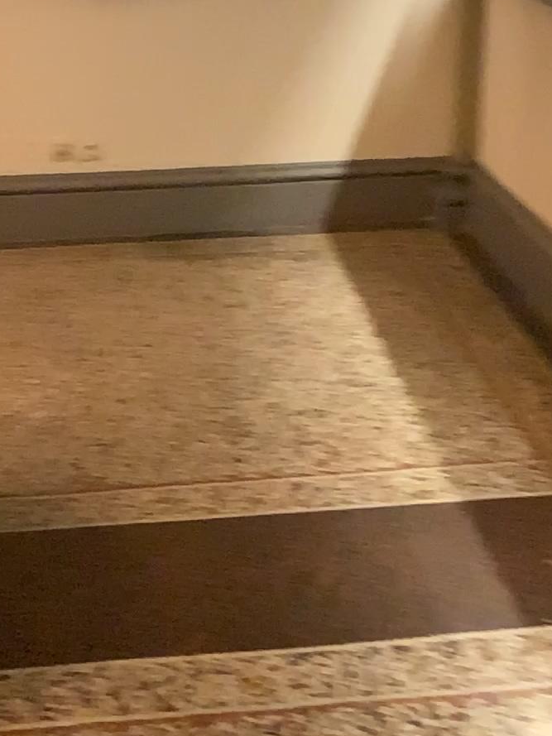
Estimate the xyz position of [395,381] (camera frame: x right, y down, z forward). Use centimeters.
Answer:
(33, 4, 365)

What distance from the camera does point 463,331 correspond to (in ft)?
13.2

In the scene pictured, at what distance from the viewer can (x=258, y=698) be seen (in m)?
2.34

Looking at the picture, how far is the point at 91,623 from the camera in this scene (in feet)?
8.40

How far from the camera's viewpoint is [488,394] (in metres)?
3.56

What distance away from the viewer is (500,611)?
8.43ft

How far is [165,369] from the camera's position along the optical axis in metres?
3.76

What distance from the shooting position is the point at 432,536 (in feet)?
9.35

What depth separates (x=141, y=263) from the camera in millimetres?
4688

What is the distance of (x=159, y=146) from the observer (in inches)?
196
